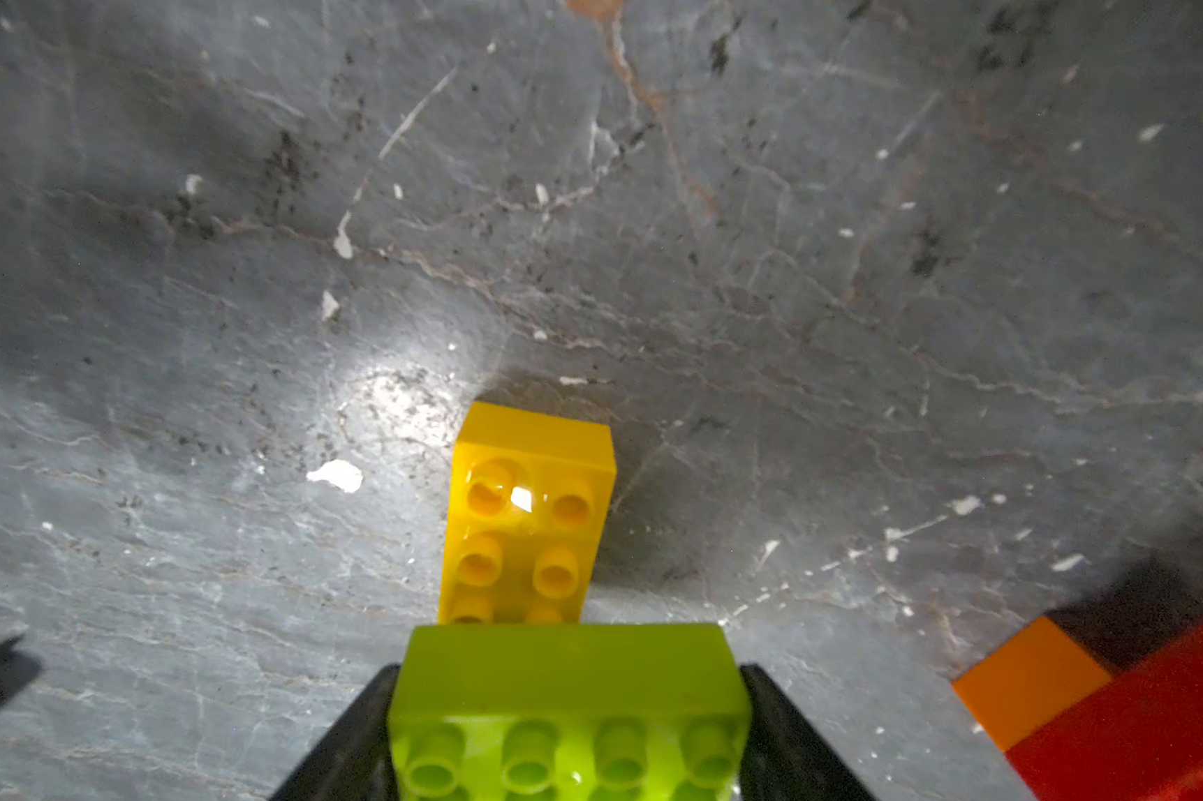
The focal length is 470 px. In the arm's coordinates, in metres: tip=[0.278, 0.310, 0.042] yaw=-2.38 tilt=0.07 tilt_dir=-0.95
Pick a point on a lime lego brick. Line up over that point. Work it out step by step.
Lime lego brick: pixel (567, 724)
Going straight down, the gripper lands at: (581, 687)
Offset right in the picture ≈ -0.003 m
Offset up in the picture ≈ 0.003 m
Picture right, in the arm's axes = (cos(yaw), sin(yaw)) = (cos(-2.38), sin(-2.38)) = (-0.724, -0.690)
Picture up, in the arm's axes = (-sin(yaw), cos(yaw)) = (0.690, -0.724)
Move = offset right · picture right + offset up · picture up = -0.003 · (-0.724, -0.690) + 0.003 · (0.690, -0.724) = (0.004, 0.000) m
New position = tip + move = (0.278, 0.310) + (0.004, 0.000) = (0.282, 0.310) m
Distance to move = √(0.004² + 0.000²) = 0.004 m
Lined up before the move (within 0.02 m)? 0.004 < 0.02, so yes
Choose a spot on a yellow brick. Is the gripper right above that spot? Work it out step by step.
Yellow brick: pixel (533, 523)
Going straight down, the gripper lands at: (581, 687)
Offset right in the picture ≈ -0.010 m
Offset up in the picture ≈ 0.027 m
Picture right, in the arm's axes = (cos(yaw), sin(yaw)) = (cos(-2.38), sin(-2.38)) = (-0.724, -0.690)
Picture up, in the arm's axes = (-sin(yaw), cos(yaw)) = (0.690, -0.724)
Move = offset right · picture right + offset up · picture up = -0.010 · (-0.724, -0.690) + 0.027 · (0.690, -0.724) = (0.026, -0.013) m
New position = tip + move = (0.278, 0.310) + (0.026, -0.013) = (0.304, 0.297) m
Distance to move = √(0.026² + (-0.013)²) = 0.029 m
Lined up (within 0.02 m)? 0.029 ≥ 0.02, so no
